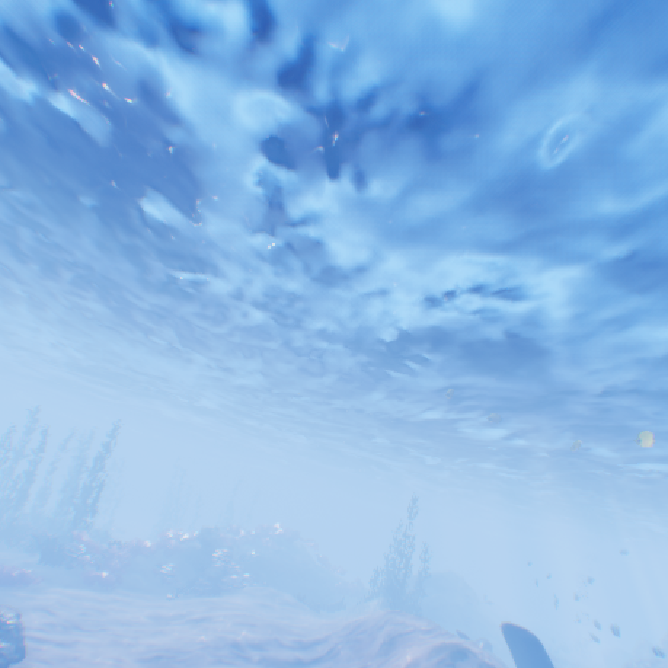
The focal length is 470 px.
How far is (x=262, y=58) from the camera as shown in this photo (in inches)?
342

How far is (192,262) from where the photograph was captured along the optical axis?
16481 mm

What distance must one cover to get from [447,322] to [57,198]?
499 inches

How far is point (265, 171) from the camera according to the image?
11.3 metres

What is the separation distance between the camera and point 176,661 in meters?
14.0

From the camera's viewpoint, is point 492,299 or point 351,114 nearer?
point 351,114

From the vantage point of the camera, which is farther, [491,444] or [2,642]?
[491,444]

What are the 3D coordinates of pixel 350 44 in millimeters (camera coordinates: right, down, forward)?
(278, -4570, 7984)

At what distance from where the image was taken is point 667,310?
11644 mm

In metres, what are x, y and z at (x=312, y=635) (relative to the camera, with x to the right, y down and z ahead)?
(-0.88, 12.12, 17.57)

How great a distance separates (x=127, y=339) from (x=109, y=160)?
673 inches

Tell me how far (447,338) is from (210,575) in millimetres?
20490

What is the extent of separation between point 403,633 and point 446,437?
15.2 metres

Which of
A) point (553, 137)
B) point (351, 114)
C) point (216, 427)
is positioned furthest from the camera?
point (216, 427)

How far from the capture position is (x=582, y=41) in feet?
22.7

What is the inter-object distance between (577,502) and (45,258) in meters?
41.5

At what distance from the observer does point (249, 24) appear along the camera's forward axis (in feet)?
26.9

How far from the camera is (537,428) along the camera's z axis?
22822mm

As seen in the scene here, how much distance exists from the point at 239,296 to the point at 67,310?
1293cm

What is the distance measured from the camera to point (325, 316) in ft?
57.5

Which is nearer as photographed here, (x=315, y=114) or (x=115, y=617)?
(x=315, y=114)

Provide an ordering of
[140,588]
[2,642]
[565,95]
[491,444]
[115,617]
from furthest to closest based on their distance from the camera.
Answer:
[491,444], [140,588], [115,617], [2,642], [565,95]

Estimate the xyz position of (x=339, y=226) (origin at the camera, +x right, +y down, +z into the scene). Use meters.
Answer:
(0.17, -2.70, 12.34)
